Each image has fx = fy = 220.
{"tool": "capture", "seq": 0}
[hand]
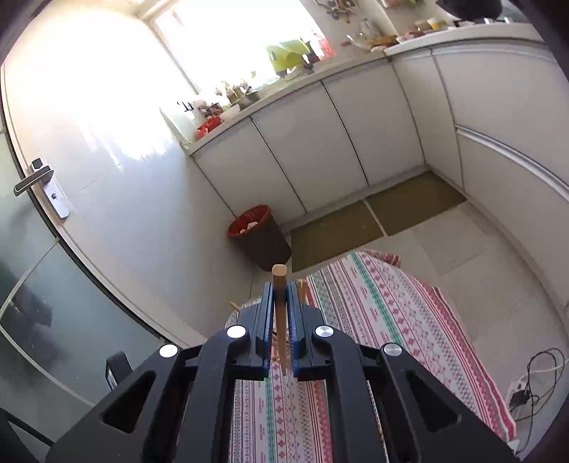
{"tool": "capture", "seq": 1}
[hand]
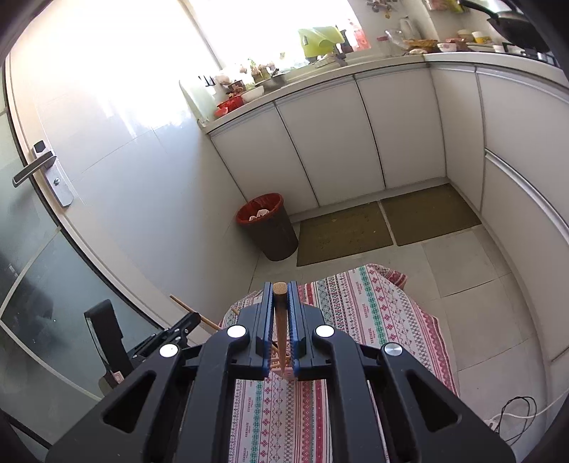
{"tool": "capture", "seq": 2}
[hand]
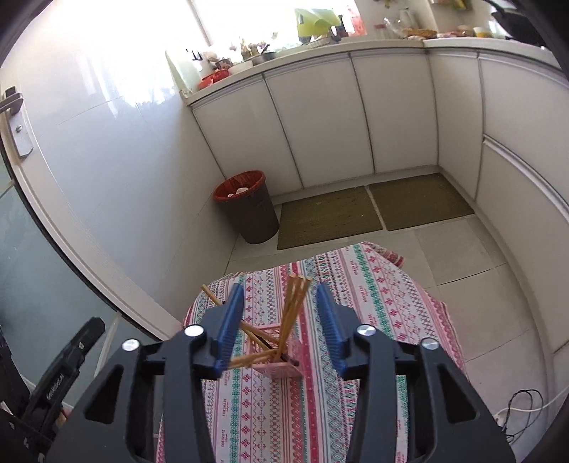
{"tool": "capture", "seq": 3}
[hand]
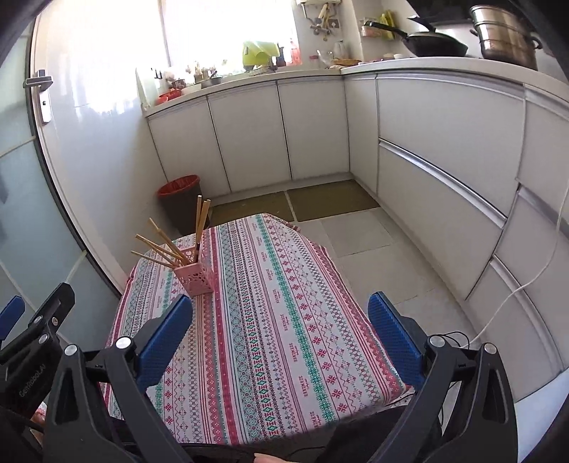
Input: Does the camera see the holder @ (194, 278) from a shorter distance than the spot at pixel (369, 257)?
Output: yes
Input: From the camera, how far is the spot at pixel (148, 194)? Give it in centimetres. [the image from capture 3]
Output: 103.9
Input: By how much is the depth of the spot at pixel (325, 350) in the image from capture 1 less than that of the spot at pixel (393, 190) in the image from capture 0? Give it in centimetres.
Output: 111.0
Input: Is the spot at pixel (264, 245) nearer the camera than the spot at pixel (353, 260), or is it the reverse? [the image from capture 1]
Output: spot at pixel (353, 260)
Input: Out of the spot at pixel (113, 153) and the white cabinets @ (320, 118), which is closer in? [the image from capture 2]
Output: spot at pixel (113, 153)
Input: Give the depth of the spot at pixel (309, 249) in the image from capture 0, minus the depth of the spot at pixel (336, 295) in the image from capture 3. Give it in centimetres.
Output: 73.5
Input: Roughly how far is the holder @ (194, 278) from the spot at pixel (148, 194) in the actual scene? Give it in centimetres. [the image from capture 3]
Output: 82.9
